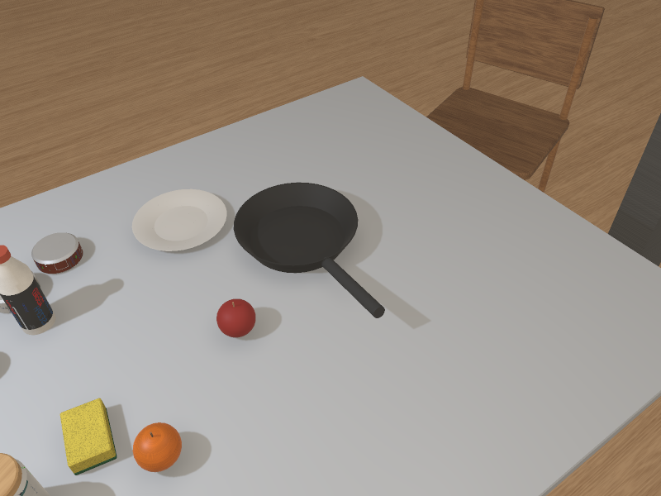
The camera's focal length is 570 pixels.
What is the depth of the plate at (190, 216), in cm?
112.2
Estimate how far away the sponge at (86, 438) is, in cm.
84.1
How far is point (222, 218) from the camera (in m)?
1.16
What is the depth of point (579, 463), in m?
0.81
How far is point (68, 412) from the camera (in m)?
0.83
